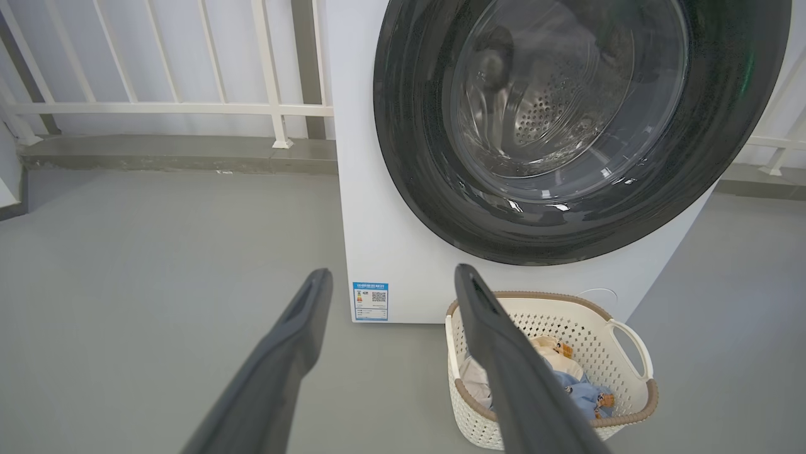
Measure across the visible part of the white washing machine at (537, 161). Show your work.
True size ~ 51.5 cm
Edge pixels: (338, 161), (730, 161)
Size in pixels = 730 - 338 = 392 px
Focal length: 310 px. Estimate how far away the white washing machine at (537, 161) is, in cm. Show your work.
Distance = focal length * true size / size in pixels = 310 * 51.5 / 392 = 40.7 cm
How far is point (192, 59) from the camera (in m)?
1.100
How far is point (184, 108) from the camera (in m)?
1.175
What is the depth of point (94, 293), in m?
0.683
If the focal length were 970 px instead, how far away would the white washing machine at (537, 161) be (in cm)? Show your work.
Distance = focal length * true size / size in pixels = 970 * 51.5 / 392 = 127.4 cm
